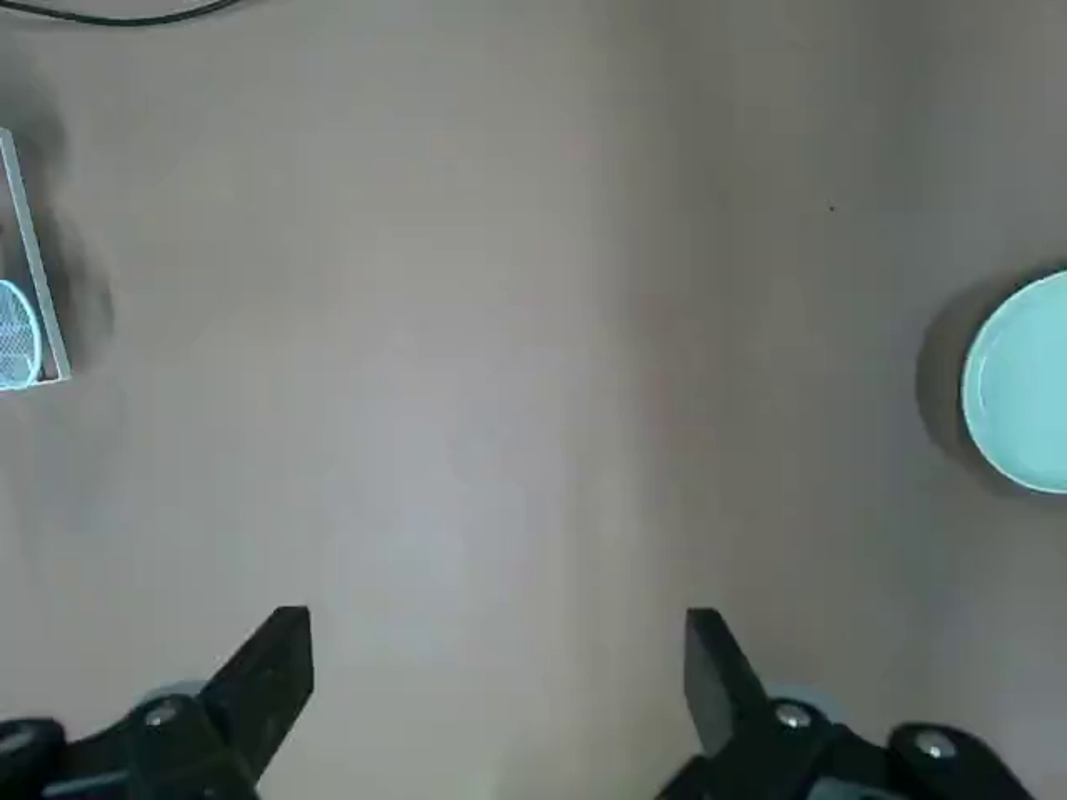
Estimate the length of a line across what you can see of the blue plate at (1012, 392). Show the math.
Real size ≈ 16.7 cm
Opposite edges: (1013, 294), (1013, 480)
Size in the image = 480 − 294 = 186 px
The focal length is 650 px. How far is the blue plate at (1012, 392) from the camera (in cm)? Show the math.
Distance from the camera = focal length × real size / size in the image = 650 × 16.7 / 186 = 58.4 cm
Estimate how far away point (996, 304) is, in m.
0.580
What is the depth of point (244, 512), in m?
0.616
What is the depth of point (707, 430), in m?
0.599
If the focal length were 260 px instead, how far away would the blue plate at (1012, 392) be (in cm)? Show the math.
Distance from the camera = focal length × real size / size in the image = 260 × 16.7 / 186 = 23.3 cm
